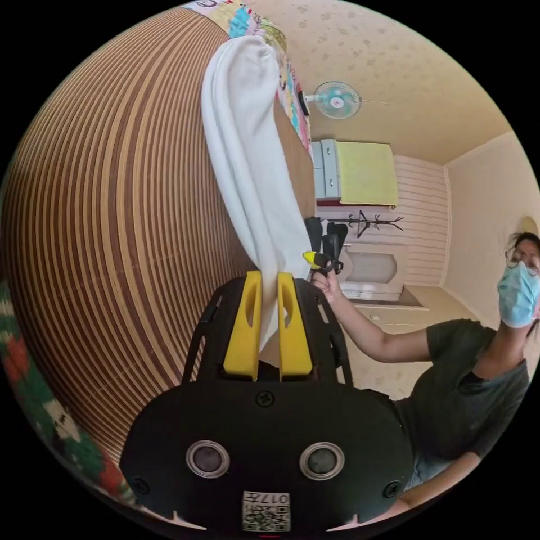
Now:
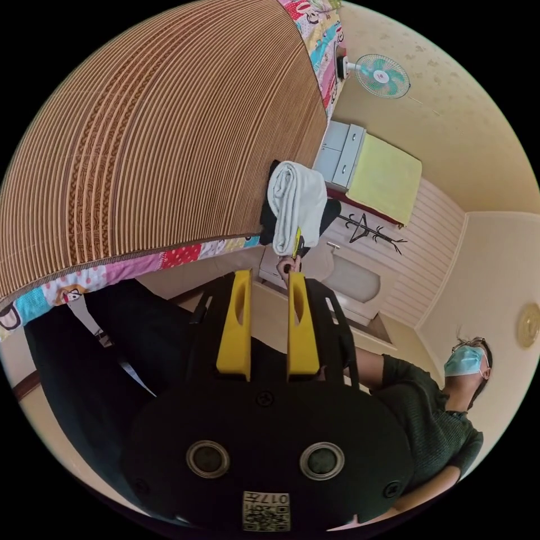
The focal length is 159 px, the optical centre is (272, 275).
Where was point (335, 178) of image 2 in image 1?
[327, 192]
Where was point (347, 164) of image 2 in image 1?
[332, 177]
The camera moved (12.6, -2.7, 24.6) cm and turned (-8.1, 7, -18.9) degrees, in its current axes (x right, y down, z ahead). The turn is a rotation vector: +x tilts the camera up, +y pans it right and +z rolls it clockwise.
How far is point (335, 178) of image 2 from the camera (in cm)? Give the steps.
Same point in image 1: (327, 192)
Lens distortion: too large to triangulate
Estimated depth ≈ 134.8 cm
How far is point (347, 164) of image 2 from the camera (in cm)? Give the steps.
Same point in image 1: (332, 177)
Lens distortion: too large to triangulate
Estimated depth ≈ 126.6 cm
